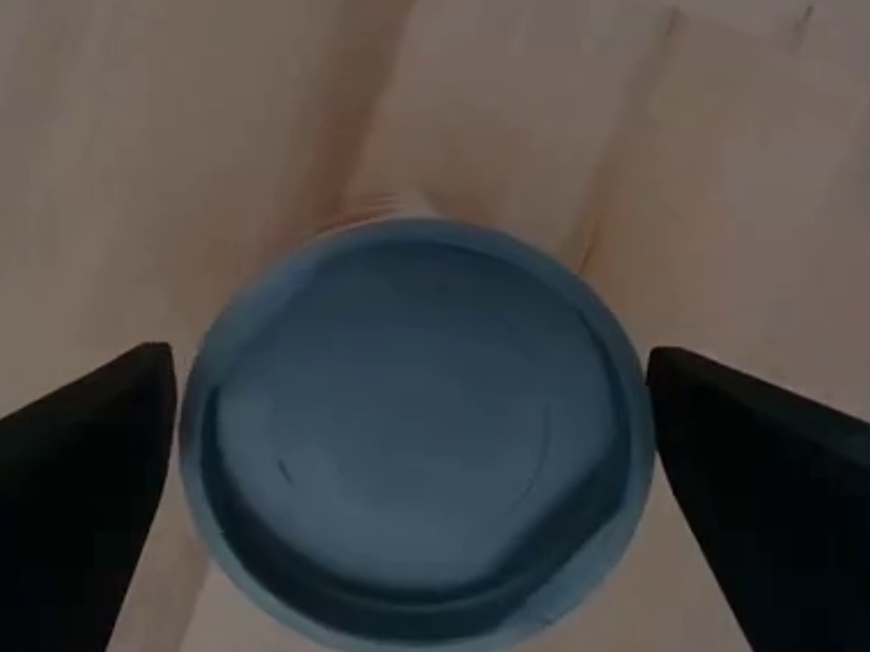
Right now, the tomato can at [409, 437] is 0.8 centimeters from the gripper tips.
